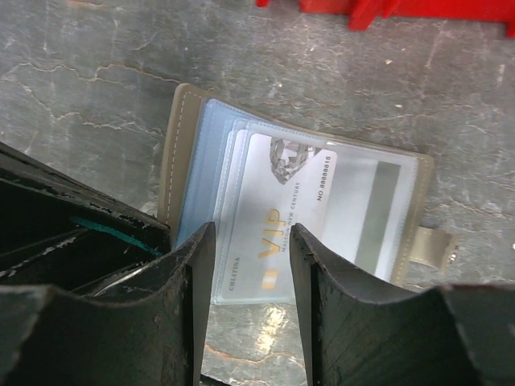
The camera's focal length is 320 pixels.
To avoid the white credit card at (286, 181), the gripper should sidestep left.
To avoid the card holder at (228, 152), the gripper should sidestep right.
